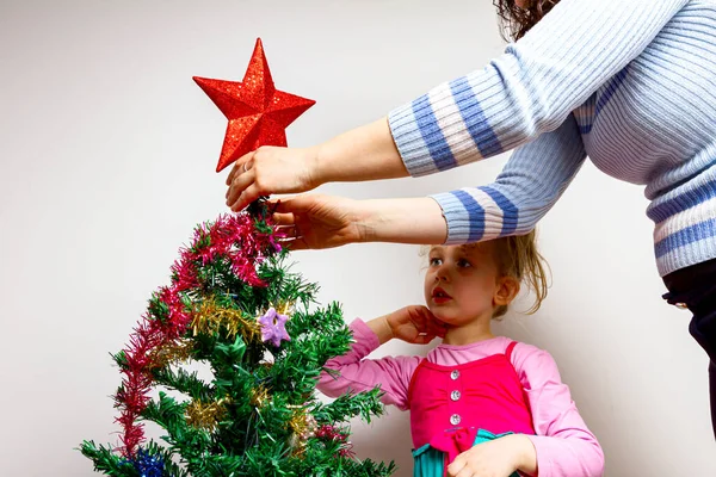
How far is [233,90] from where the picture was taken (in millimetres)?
870

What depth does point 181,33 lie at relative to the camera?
4.63 ft

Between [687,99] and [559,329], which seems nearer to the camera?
[687,99]

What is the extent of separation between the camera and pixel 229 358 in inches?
30.1

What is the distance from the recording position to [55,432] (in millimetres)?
1221

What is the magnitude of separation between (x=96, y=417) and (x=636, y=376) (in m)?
1.03

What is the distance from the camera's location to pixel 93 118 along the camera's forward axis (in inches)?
53.4

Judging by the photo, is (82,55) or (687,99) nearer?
(687,99)

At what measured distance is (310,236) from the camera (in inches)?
39.0

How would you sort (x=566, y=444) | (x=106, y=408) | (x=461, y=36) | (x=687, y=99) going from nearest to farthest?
(x=687, y=99), (x=566, y=444), (x=106, y=408), (x=461, y=36)

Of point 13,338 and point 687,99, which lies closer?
point 687,99

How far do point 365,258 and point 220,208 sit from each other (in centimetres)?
30

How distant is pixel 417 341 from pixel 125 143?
26.6 inches

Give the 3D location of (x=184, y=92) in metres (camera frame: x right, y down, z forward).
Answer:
(-0.35, -0.29, 1.39)

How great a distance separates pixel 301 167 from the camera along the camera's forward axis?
2.53 ft

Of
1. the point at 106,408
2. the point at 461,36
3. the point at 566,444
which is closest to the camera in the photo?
the point at 566,444

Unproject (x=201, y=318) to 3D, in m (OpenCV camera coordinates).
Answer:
(-0.17, 0.09, 0.77)

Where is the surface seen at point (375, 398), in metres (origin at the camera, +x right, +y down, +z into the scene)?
(0.02, 0.19, 0.84)

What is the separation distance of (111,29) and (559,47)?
988mm

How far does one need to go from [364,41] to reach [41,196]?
0.71 metres

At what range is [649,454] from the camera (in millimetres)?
1353

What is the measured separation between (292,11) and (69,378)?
0.84 m

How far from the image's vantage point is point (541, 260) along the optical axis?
4.74 feet
